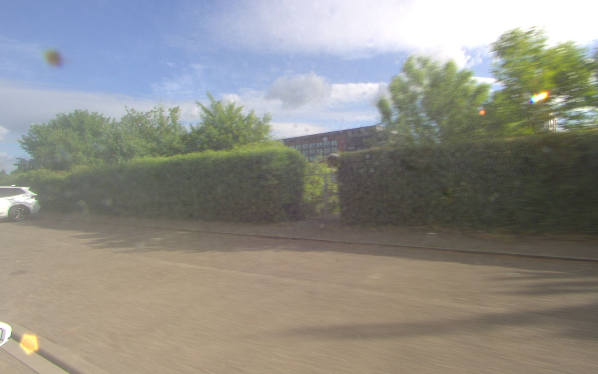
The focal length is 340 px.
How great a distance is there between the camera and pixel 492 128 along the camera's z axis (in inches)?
344

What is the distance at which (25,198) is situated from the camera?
663 inches

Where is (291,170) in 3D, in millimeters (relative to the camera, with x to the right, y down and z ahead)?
(-258, -516, 11153)

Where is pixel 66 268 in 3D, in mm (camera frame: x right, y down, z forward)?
(-4520, 1532, 6704)

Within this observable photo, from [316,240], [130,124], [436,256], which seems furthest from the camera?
[130,124]

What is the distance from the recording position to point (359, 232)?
8631mm

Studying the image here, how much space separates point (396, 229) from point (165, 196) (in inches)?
361

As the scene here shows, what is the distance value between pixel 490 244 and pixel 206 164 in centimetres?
901

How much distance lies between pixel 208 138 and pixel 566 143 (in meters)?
14.6

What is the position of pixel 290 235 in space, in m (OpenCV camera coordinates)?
(-0.21, 1.22, 8.75)

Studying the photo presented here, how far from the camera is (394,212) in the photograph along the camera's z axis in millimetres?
8618

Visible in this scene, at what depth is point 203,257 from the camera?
23.4ft

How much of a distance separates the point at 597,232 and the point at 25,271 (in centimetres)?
1113

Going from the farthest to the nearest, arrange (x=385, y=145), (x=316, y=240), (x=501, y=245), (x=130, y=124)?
(x=130, y=124), (x=385, y=145), (x=316, y=240), (x=501, y=245)

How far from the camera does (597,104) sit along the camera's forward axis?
7369 millimetres

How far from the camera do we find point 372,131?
10466mm

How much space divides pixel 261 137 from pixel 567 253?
13.1 metres

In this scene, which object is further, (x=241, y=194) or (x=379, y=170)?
(x=241, y=194)

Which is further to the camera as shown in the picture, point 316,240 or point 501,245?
point 316,240

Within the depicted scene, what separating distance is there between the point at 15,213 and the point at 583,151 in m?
21.7

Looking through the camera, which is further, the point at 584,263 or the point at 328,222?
the point at 328,222

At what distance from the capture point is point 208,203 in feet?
39.4

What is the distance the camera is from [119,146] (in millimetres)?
26667
